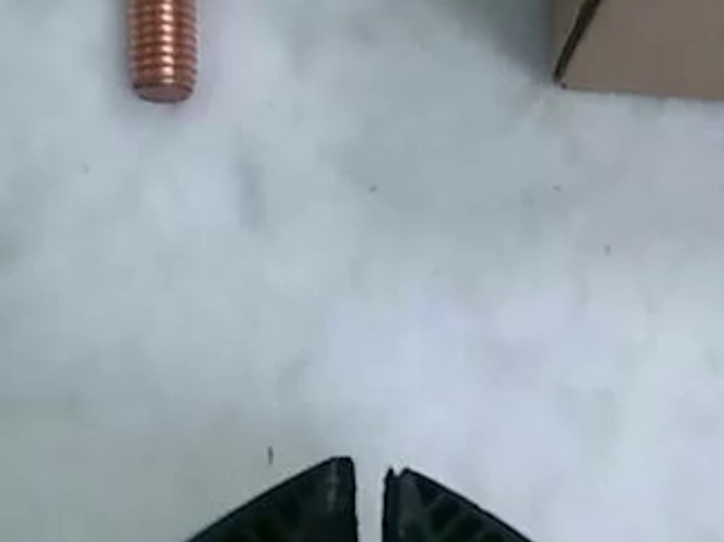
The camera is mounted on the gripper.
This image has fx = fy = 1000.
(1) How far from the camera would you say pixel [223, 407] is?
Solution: 15cm
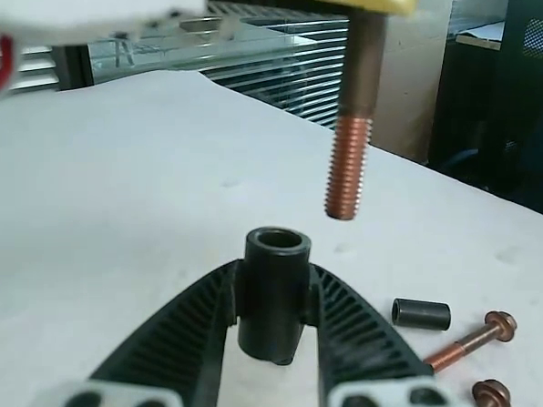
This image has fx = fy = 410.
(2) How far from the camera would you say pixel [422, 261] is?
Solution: 33cm
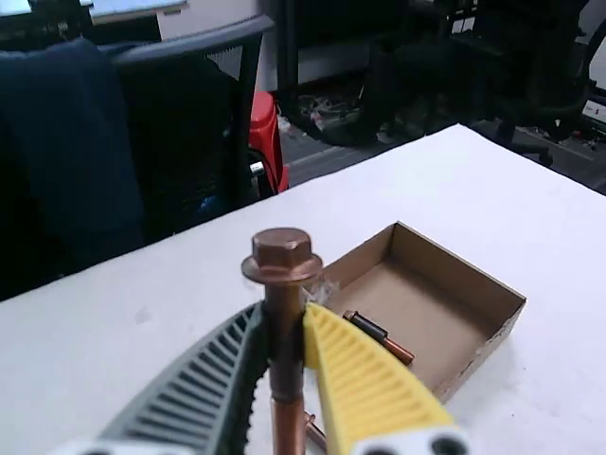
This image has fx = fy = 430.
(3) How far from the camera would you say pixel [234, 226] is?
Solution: 54cm
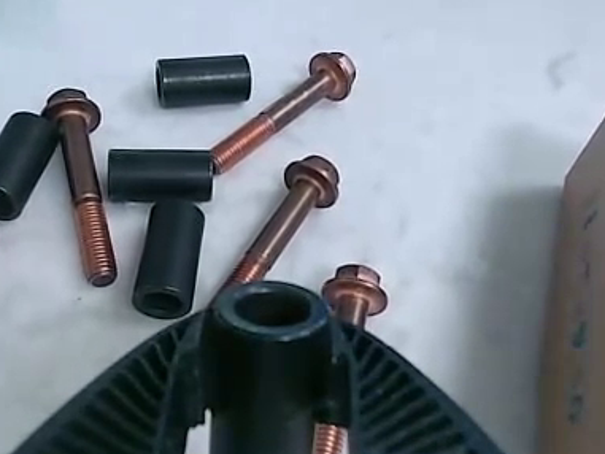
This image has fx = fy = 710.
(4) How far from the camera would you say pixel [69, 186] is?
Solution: 24cm
